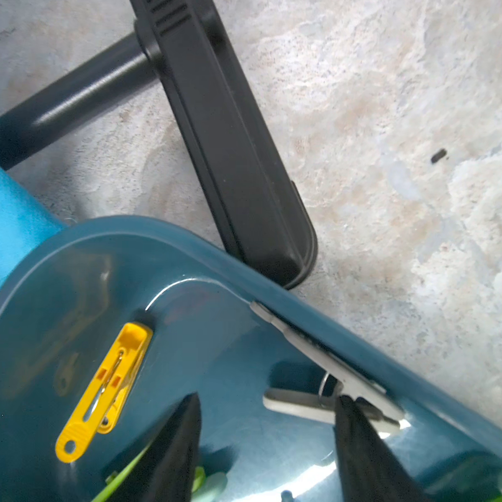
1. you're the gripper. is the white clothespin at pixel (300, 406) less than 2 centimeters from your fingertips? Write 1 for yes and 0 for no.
0
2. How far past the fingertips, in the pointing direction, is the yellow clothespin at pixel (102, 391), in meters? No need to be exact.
0.03 meters.
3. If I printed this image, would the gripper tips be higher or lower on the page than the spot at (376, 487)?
Higher.
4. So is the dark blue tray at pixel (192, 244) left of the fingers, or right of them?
Left.
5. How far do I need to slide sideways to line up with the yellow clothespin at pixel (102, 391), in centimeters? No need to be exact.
8 centimeters to the left.
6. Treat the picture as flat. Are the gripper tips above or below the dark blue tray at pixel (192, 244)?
Below.
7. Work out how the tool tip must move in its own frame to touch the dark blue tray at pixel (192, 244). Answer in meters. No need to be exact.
0.02 meters to the left, 0.05 meters up, 0.01 meters forward.
